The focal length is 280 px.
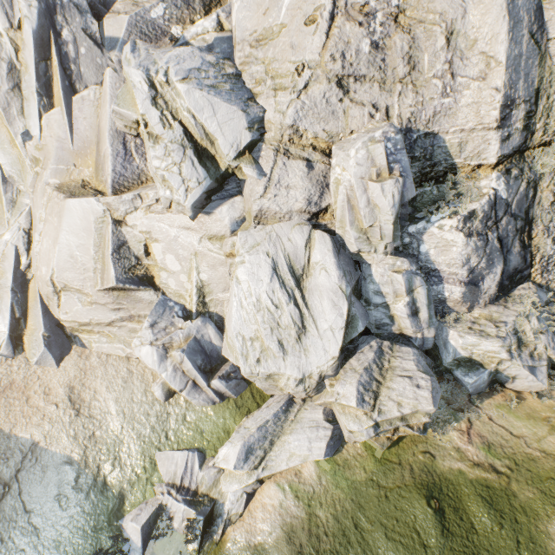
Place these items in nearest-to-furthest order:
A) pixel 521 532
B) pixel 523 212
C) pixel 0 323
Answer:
pixel 521 532
pixel 523 212
pixel 0 323

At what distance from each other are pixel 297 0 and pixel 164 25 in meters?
5.47

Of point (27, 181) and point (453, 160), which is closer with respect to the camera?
point (453, 160)

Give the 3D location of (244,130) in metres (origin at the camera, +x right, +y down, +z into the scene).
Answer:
(-1.16, -5.26, 9.93)

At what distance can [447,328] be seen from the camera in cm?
1039

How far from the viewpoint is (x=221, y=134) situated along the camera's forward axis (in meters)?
10.0

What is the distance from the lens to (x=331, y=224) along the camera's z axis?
1052cm

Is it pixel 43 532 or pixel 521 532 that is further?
pixel 43 532

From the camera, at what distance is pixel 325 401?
33.5 ft

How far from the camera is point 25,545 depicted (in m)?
10.4

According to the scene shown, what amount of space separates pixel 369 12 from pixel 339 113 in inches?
119

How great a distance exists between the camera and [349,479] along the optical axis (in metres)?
9.45

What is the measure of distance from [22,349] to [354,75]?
60.9 ft

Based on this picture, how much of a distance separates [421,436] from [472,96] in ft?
37.6

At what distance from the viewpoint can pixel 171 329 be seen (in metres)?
12.1

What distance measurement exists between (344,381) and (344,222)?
5468mm

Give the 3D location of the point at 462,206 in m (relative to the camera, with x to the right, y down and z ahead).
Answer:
(6.26, -2.39, 9.38)

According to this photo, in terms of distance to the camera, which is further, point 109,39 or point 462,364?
point 109,39

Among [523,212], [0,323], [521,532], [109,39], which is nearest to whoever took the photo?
[521,532]

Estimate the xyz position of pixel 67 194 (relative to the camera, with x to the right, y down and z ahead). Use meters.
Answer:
(-9.22, -3.63, 12.16)

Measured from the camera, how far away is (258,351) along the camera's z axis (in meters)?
10.4

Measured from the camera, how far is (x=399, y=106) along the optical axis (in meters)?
9.41

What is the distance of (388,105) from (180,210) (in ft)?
27.8
